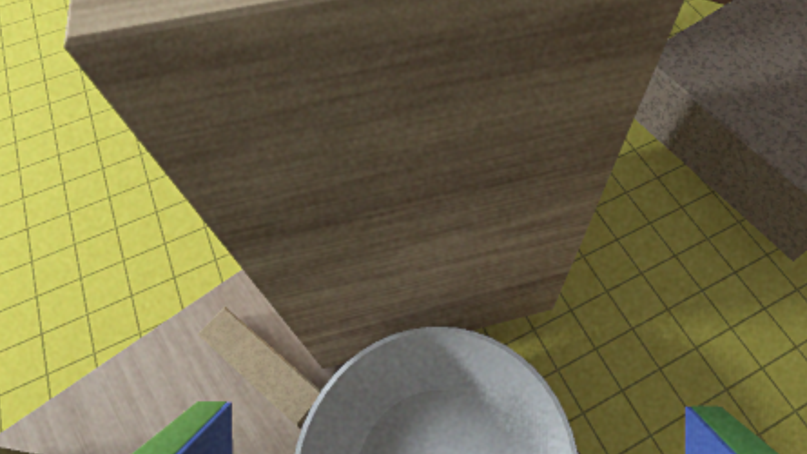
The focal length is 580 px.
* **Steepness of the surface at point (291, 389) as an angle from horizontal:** 0°
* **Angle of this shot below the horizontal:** 63°
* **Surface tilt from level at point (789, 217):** 90°
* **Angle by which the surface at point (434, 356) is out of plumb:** 28°
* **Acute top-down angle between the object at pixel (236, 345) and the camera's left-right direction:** 40°
